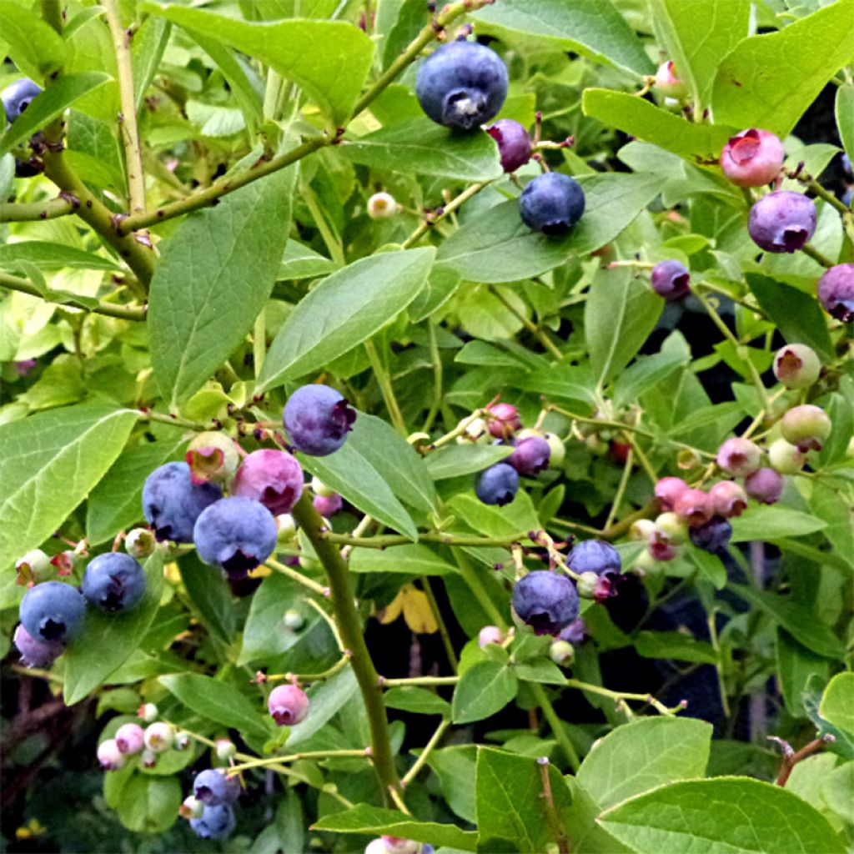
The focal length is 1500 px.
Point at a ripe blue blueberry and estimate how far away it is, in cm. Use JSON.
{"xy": [462, 84], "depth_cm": 25.7}
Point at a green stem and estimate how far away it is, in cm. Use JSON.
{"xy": [353, 642], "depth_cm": 31.4}
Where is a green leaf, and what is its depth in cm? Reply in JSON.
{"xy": [217, 283], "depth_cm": 25.7}
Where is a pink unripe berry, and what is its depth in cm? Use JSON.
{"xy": [752, 158], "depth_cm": 29.2}
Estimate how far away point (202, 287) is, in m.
0.26
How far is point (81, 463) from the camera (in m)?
0.25
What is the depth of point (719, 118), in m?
0.29
